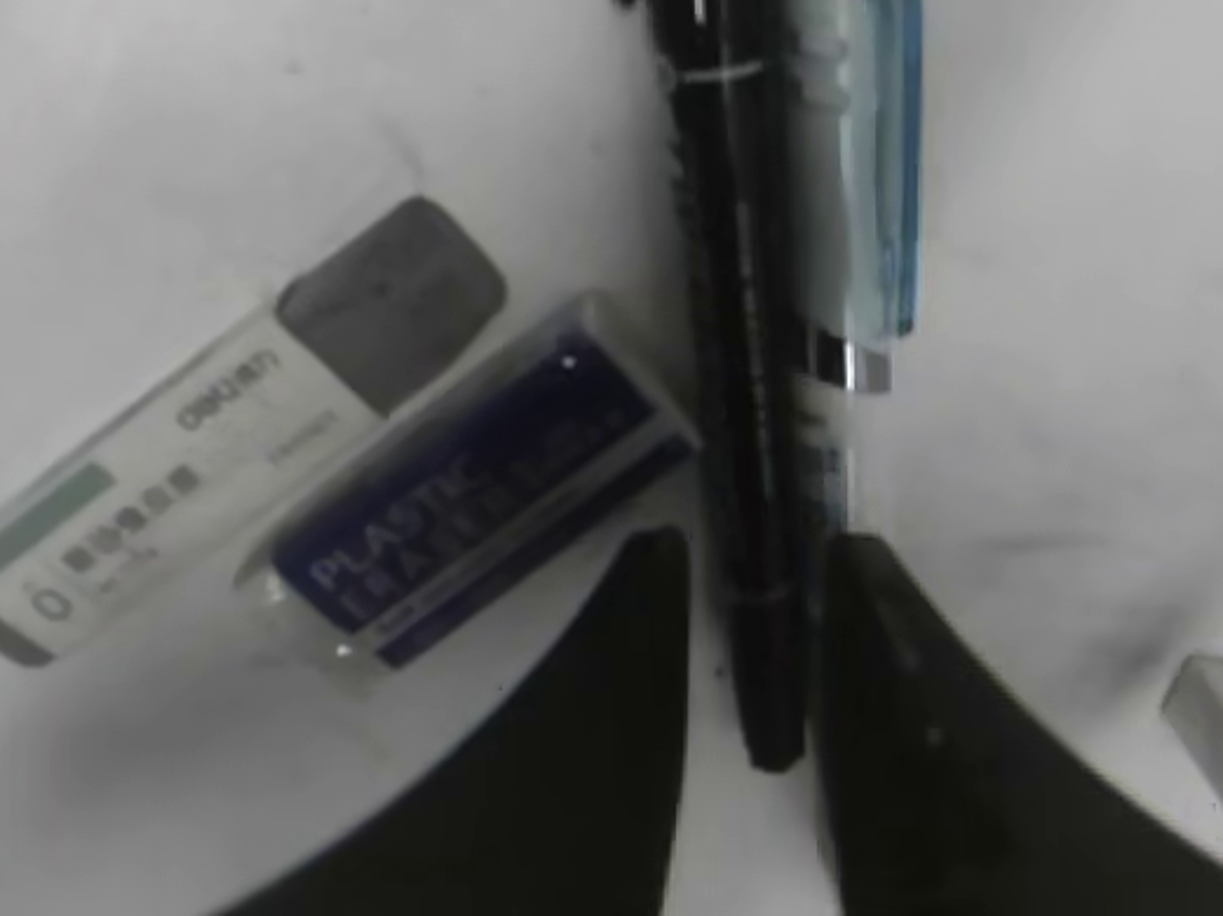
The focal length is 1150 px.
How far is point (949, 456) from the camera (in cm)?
13.9
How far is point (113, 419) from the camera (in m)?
0.12
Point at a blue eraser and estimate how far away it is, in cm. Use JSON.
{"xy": [473, 506], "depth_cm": 12.3}
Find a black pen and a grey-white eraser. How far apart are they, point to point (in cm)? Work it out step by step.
Black pen: pixel (724, 259), depth ≈ 11.5 cm
Grey-white eraser: pixel (191, 459), depth ≈ 11.7 cm
Gap across the image ≈ 5.7 cm
Depth gap = 11.7 - 11.5 = 0.2 cm
Straight-line distance = √(gap across the image² + depth gap²) = √(5.7² + 0.2²) = 5.7 cm
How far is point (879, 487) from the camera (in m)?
0.14
